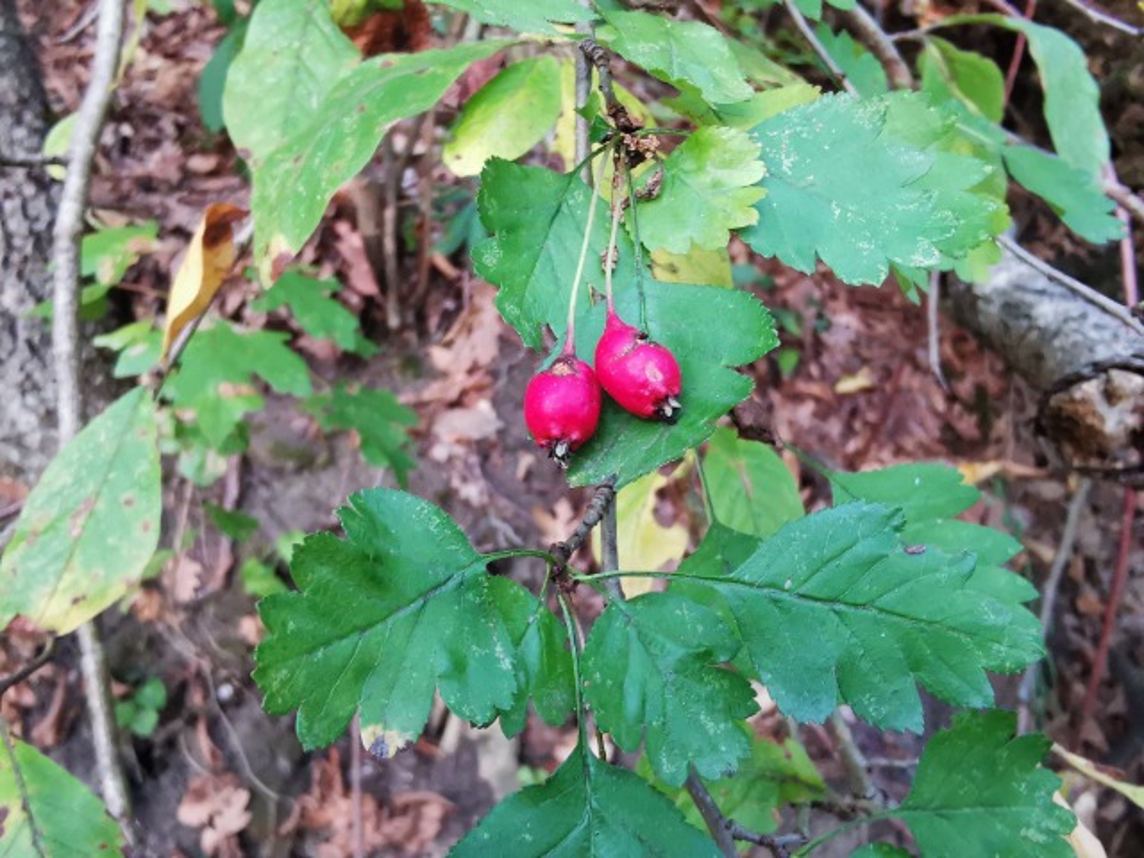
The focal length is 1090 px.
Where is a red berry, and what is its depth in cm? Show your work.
Pixel: (639, 370)
Endpoints: (605, 326), (674, 420)
Apparent span = sqrt((674 - 605)**2 + (420 - 326)**2) = 117 px
True span ~ 1.3 cm
Distance = focal length * true span / apparent span = 1090 * 1.3 / 117 = 12.1 cm
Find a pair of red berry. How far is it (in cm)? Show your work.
Pixel: (581, 388)
Endpoints: (526, 422), (672, 354)
Apparent span = sqrt((672 - 526)**2 + (422 - 354)**2) = 161 px
True span ~ 1.9 cm
Distance = focal length * true span / apparent span = 1090 * 1.9 / 161 = 12.9 cm
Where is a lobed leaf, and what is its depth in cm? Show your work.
Pixel: (862, 617)
Endpoints: (676, 571), (1034, 660)
Apparent span = sqrt((1034 - 676)**2 + (660 - 571)**2) = 369 px
True span ~ 4.5 cm
Distance = focal length * true span / apparent span = 1090 * 4.5 / 369 = 13.3 cm
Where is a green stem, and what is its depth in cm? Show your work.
Pixel: (581, 261)
Endpoints: (565, 353), (603, 159)
Apparent span = sqrt((603 - 565)**2 + (353 - 159)**2) = 198 px
True span ~ 2.4 cm
Distance = focal length * true span / apparent span = 1090 * 2.4 / 198 = 13.2 cm
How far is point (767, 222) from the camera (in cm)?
13.6
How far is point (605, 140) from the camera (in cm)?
14.2
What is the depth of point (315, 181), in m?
0.155
